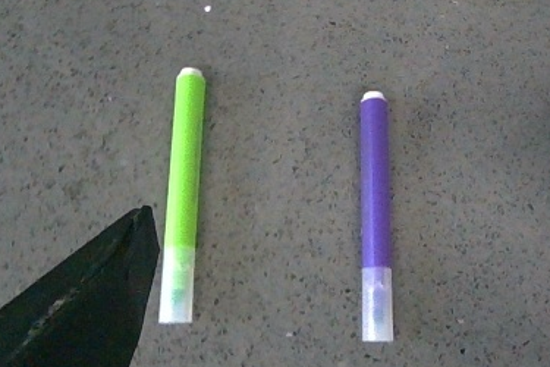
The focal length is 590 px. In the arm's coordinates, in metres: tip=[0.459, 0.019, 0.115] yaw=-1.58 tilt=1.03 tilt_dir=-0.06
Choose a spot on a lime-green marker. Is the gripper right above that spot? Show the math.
Lime-green marker: at (176, 306)
Going straight down, the gripper lands at: (307, 359)
Offset right in the picture ≈ -0.063 m
Offset up in the picture ≈ 0.021 m
Picture right, in the arm's axes = (cos(yaw), sin(yaw)) = (cos(-1.58), sin(-1.58)) = (-0.009, -1.000)
Picture up, in the arm's axes = (-sin(yaw), cos(yaw)) = (1.000, -0.009)
Move = offset right × picture right + offset up × picture up = -0.063 × (-0.009, -1.000) + 0.021 × (1.000, -0.009) = (0.022, 0.063) m
Goal = tip + move = (0.459, 0.019) + (0.022, 0.063) = (0.481, 0.082) m
Distance to move = √(0.022² + 0.063²) = 0.067 m
Lined up (within 0.02 m)? 0.067 ≥ 0.02, so no
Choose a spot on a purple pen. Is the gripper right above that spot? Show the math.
Purple pen: at (374, 124)
Going straight down, the gripper lands at: (307, 359)
Offset right in the picture ≈ 0.033 m
Offset up in the picture ≈ 0.120 m
Picture right, in the arm's axes = (cos(yaw), sin(yaw)) = (cos(-1.58), sin(-1.58)) = (-0.009, -1.000)
Picture up, in the arm's axes = (-sin(yaw), cos(yaw)) = (1.000, -0.009)
Move = offset right × picture right + offset up × picture up = 0.033 × (-0.009, -1.000) + 0.120 × (1.000, -0.009) = (0.120, -0.034) m
Goal = tip + move = (0.459, 0.019) + (0.120, -0.034) = (0.579, -0.015) m
Distance to move = √(0.120² + (-0.034)²) = 0.125 m
Lined up (within 0.02 m)? 0.125 ≥ 0.02, so no
